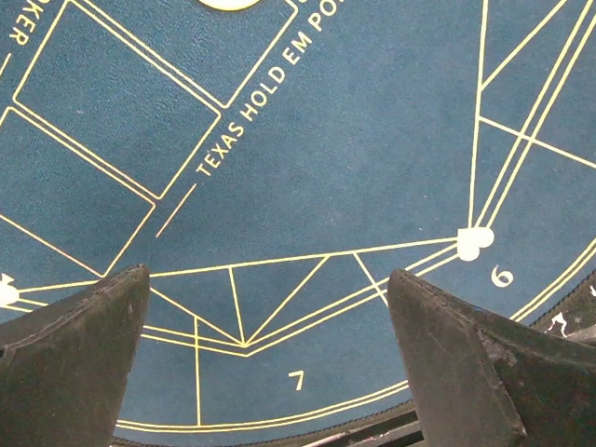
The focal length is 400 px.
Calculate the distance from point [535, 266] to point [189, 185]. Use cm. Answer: ~21.8 cm
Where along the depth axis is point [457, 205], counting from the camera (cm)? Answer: ~24.0 cm
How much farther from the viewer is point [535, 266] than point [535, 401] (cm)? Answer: ~19.1 cm
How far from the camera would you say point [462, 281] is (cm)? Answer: ~26.0 cm
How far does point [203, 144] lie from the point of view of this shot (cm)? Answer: ~21.3 cm
